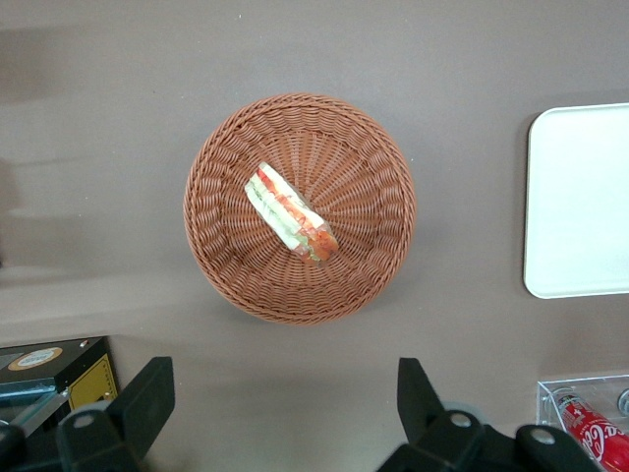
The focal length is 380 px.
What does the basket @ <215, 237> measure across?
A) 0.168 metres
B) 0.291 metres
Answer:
B) 0.291 metres
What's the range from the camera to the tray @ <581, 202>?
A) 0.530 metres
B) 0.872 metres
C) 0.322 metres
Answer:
A) 0.530 metres
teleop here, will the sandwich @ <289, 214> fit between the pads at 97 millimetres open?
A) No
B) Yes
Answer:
B) Yes
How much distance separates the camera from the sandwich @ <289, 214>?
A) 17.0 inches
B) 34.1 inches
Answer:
A) 17.0 inches
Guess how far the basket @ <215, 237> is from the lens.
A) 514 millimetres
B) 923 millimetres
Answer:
A) 514 millimetres
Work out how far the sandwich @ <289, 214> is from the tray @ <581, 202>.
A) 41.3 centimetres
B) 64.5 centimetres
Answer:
A) 41.3 centimetres
